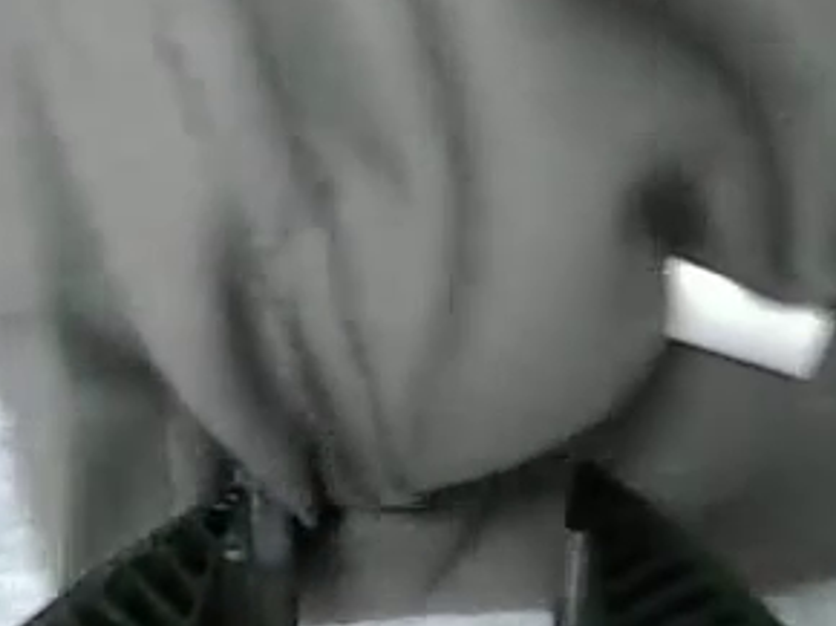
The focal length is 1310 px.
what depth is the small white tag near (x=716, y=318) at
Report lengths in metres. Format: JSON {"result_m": 0.118}
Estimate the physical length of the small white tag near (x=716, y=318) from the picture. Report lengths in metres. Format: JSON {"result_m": 0.015}
